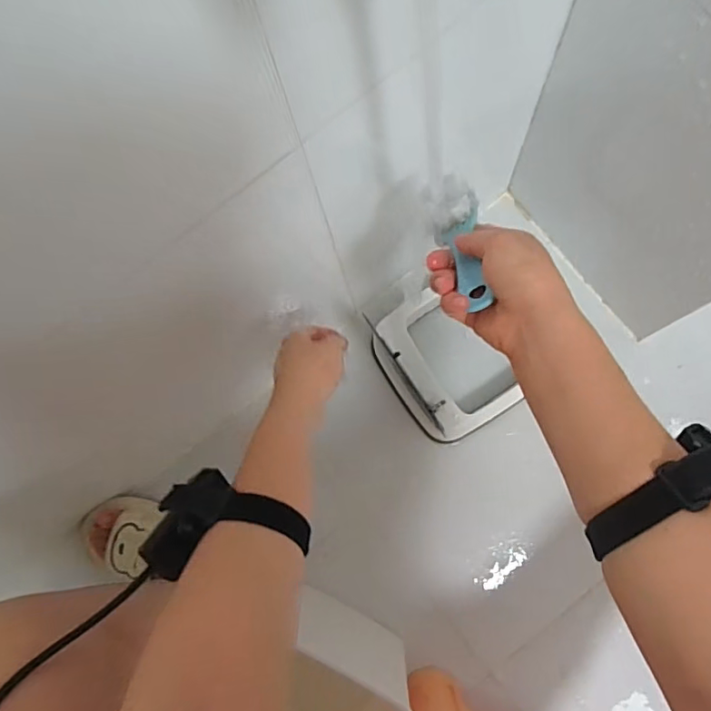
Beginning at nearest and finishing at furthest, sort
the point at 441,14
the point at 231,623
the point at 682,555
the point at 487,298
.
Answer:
1. the point at 682,555
2. the point at 231,623
3. the point at 487,298
4. the point at 441,14

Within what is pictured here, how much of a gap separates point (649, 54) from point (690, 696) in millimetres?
492

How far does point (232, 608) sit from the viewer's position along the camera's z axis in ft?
0.91

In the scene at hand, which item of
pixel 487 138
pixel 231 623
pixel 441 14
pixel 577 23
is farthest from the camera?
pixel 487 138

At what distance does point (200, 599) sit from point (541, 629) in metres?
0.58

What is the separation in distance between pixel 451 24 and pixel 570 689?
810mm

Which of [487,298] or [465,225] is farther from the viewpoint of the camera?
[465,225]

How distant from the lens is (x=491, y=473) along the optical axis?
28.96 inches

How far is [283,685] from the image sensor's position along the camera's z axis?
0.899ft

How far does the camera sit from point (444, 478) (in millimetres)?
747

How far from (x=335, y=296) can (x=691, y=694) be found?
0.57 m

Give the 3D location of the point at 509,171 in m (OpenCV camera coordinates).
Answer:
(0.212, -0.244, 0.753)

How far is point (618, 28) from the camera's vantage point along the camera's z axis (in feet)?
1.59

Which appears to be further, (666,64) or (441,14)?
(441,14)

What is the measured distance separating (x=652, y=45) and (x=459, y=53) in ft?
0.75

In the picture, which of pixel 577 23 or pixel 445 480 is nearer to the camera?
pixel 577 23

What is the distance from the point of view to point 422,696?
63.0 centimetres

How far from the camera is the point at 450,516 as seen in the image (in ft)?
2.44

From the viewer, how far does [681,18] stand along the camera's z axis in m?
0.43

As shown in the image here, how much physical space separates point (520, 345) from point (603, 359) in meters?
0.05

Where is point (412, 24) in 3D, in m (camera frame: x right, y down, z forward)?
(0.066, -0.341, 0.623)

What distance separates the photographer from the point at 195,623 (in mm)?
267

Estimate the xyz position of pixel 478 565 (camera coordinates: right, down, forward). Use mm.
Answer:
(175, 298, 725)
